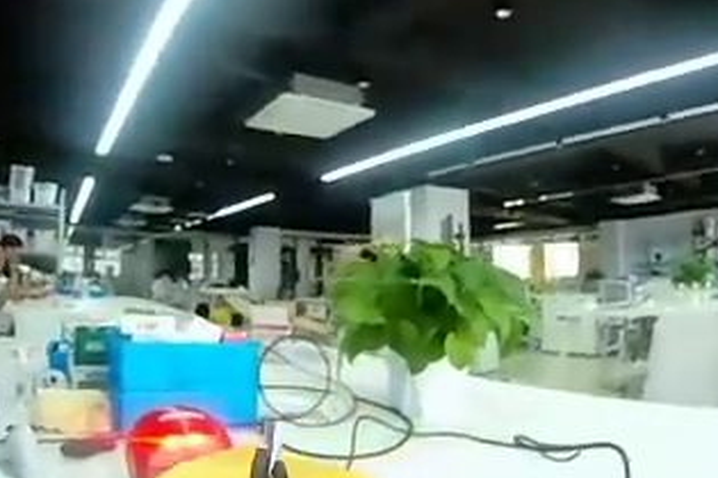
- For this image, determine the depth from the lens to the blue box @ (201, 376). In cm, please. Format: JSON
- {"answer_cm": 69.1}
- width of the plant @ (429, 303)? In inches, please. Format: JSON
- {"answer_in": 7.5}
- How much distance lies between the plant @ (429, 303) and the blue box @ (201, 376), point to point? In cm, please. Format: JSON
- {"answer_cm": 36.8}
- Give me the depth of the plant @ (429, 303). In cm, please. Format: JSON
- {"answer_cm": 73.2}
